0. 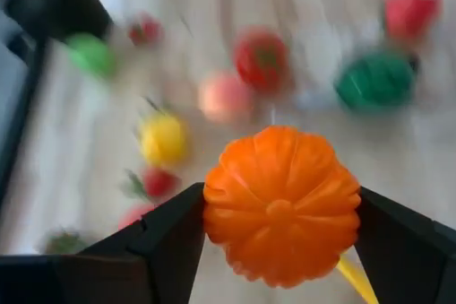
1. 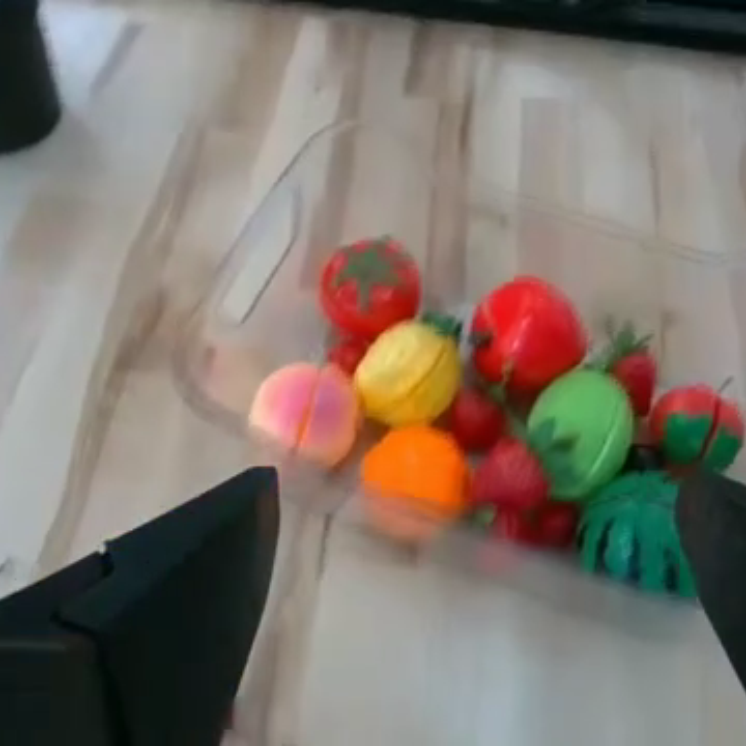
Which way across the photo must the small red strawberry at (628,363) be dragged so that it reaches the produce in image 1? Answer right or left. Left.
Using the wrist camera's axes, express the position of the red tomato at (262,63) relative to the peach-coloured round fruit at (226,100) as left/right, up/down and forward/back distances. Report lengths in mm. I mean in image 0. Right: 34 mm / up: 38 mm / forward: 7 mm.
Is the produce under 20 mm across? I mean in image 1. No.
